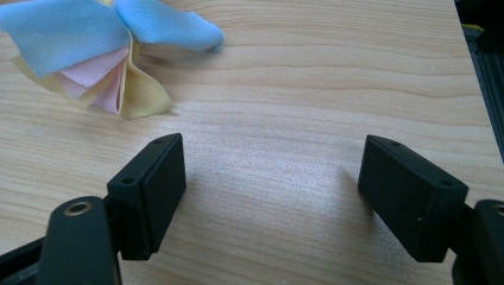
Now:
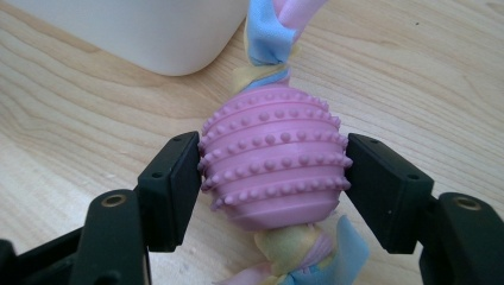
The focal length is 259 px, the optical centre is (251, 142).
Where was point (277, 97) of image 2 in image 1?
out of view
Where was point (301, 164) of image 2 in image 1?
out of view
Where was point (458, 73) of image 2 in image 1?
out of view
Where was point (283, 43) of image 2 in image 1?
out of view
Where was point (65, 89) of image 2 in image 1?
out of view
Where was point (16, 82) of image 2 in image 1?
out of view
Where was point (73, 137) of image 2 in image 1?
out of view
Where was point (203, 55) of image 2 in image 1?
out of view
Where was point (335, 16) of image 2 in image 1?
out of view
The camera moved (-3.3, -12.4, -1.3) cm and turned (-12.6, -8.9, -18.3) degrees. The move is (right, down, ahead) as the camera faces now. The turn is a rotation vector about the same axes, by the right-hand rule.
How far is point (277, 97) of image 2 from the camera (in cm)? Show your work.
Same point in image 1: out of view, so can't triangulate
Estimated depth ≈ 8.5 cm
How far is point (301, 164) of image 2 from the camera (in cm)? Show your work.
Same point in image 1: out of view, so can't triangulate
Estimated depth ≈ 7.7 cm
